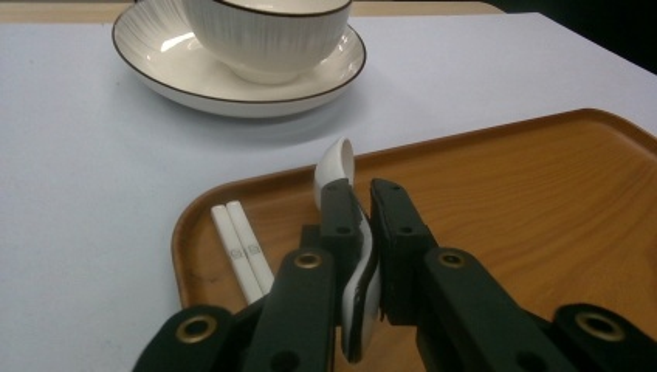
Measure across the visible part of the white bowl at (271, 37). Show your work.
True size ≈ 9.1 cm
Opposite edges: (200, 41), (338, 41)
Size in the image = 338 - 200 = 138 px
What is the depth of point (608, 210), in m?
0.224
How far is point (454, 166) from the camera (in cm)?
22.6
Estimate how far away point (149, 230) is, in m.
0.161
